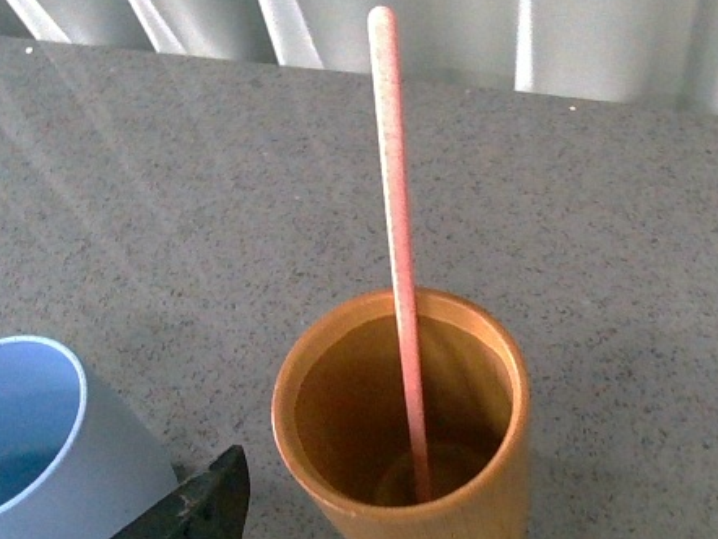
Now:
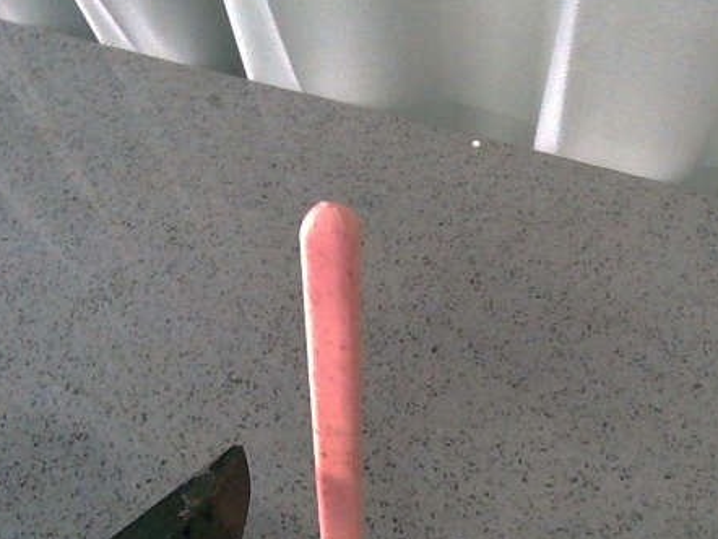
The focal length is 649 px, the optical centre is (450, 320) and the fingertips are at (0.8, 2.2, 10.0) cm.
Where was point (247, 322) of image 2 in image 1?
[303, 234]
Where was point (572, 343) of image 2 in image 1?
[555, 221]
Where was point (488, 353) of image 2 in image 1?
[490, 235]
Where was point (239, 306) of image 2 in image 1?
[295, 224]
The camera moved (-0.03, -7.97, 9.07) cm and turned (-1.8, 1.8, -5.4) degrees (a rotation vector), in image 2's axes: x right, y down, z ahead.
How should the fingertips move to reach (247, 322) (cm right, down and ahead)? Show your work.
Same point in image 1: (303, 234)
Lens distortion: small
Without the rotation = (303, 234) rotated by (1.8, -1.8, 5.4) degrees = (290, 198)
Shift in y = 198 - 322 = -124 px
Pixels from centre = 198 - 320 = -122 px
Depth = (focal length * move down - pixels from centre * move ahead) / shift = (649 * (-7.97) - (-122) * 9.07) / (-124) = (-5172.53 - (-1106.54)) / (-124) = -4065.99 / (-124) = 32.8 cm
Right of the camera = (x - centre x) * depth / focal length = (247 - 450) * 32.8 / 649 = -10.3 cm
Down from the camera = (y - centre y) * depth / focal length = (322 - 320) * 32.8 / 649 = 0.1 cm
Offset = (right, down, depth) - fingertips = (-10.3, 0.1, 32.8) - (0.8, 2.2, 10.0) = (-11.1, -2.1, 22.8) cm
Between the fingers? no
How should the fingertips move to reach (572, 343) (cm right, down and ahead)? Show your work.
Same point in image 1: (555, 221)
Lens distortion: small
Without the rotation = (555, 221) rotated by (1.8, -1.8, 5.4) degrees = (544, 210)
Shift in y = 210 - 343 = -133 px
Pixels from centre = 210 - 320 = -110 px
Depth = (focal length * move down - pixels from centre * move ahead) / shift = (649 * (-7.97) - (-110) * 9.07) / (-133) = (-5172.53 - (-997.7)) / (-133) = -4174.83 / (-133) = 31.4 cm
Right of the camera = (x - centre x) * depth / focal length = (572 - 450) * 31.4 / 649 = 5.9 cm
Down from the camera = (y - centre y) * depth / focal length = (343 - 320) * 31.4 / 649 = 1.1 cm
Offset = (right, down, depth) - fingertips = (5.9, 1.1, 31.4) - (0.8, 2.2, 10.0) = (5.1, -1.1, 21.4) cm
Between the fingers? no
